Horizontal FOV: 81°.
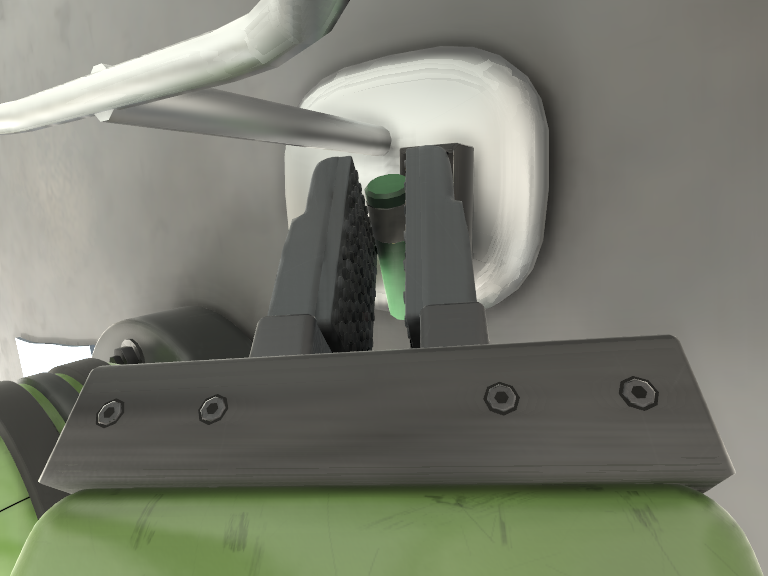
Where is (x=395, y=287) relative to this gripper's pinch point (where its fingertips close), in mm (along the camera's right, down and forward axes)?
(2, 24, 15)

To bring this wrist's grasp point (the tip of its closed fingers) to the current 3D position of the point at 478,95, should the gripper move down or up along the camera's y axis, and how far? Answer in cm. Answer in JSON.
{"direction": "up", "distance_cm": 4.5}

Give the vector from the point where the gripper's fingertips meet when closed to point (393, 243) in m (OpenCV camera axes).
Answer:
(0.001, 0.011, 0.003)

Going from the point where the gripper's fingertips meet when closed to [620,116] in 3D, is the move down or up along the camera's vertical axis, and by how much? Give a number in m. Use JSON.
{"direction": "up", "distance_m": 0.036}

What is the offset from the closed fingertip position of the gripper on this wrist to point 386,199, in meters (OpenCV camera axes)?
(-0.001, 0.000, -0.006)

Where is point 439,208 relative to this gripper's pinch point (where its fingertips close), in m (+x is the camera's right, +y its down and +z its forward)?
(0.010, 0.007, -0.033)

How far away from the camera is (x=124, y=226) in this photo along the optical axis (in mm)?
355

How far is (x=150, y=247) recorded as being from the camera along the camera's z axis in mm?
339

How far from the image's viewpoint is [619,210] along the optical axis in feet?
0.526

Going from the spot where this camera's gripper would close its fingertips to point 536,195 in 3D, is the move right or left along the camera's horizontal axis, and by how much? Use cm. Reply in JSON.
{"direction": "right", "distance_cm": 5.3}

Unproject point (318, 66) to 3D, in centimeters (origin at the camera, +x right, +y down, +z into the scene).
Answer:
(-3.3, -11.1, 22.3)

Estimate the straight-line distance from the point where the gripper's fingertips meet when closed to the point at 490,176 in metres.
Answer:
0.052

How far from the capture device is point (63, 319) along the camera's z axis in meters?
0.454

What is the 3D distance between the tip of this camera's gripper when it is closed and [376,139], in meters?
0.056

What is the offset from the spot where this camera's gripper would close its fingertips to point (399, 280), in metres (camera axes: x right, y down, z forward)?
(0.003, 0.022, 0.012)

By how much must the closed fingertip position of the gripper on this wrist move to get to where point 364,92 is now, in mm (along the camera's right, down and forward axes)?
(-10, -57, 56)

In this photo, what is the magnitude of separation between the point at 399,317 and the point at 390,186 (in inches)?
1.86

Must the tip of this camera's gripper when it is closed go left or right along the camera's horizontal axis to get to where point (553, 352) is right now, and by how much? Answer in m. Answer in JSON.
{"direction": "right", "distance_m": 0.023}
